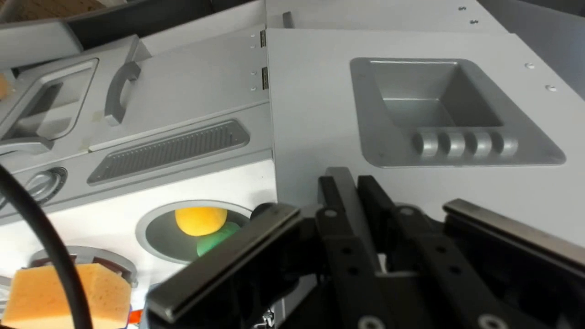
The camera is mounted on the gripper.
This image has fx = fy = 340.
How far does the point at <502, 145> lie from the point of view of this shot?
(A) 6.1 centimetres
(B) 9.1 centimetres
(C) 13.5 centimetres
(D) 19.9 centimetres
Answer: D
What's the depth to the point at <490, 165>?
(A) 19.5 centimetres
(B) 39.6 centimetres
Answer: A
Say the depth of the point at <234, 88>.
(A) 206.2 centimetres
(B) 70.8 centimetres
(C) 120.9 centimetres
(D) 41.5 centimetres
Answer: D
